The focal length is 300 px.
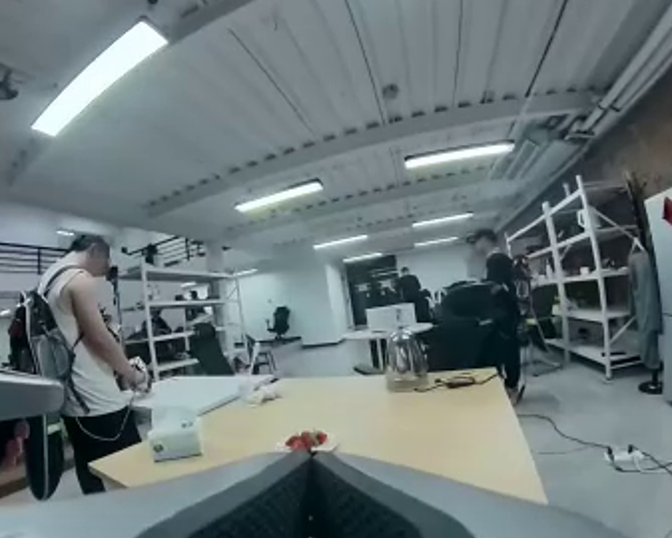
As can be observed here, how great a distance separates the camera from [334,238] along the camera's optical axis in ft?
17.609

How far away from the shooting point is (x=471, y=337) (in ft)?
4.119

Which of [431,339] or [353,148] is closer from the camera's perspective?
[431,339]

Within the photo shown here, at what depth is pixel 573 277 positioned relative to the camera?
117.69 inches

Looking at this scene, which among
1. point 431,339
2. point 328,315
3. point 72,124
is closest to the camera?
point 431,339

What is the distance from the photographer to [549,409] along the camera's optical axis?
6.765 feet

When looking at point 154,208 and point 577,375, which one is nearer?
point 577,375

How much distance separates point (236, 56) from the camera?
1.860m

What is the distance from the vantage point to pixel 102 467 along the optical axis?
533mm

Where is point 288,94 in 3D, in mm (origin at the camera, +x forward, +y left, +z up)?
(2386, 386, 1483)

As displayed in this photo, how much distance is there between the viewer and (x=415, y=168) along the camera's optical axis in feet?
13.841

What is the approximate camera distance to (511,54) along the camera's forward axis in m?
2.092

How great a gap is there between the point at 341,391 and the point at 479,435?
0.603 metres

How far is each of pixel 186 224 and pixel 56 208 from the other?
1.957 m

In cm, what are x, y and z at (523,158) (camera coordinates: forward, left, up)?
(355.9, -243.2, 147.9)

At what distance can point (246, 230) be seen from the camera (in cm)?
513.7

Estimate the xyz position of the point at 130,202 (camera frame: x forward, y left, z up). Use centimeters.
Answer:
(355.2, 273.6, 96.2)

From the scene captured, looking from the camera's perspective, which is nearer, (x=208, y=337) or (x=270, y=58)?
(x=270, y=58)

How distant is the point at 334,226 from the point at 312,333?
6.426 feet

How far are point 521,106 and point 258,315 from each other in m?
5.164

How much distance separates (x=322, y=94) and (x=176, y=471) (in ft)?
9.052

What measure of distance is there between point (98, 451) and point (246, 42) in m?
2.515

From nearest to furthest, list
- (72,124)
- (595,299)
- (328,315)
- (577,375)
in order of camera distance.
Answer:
1. (72,124)
2. (577,375)
3. (595,299)
4. (328,315)
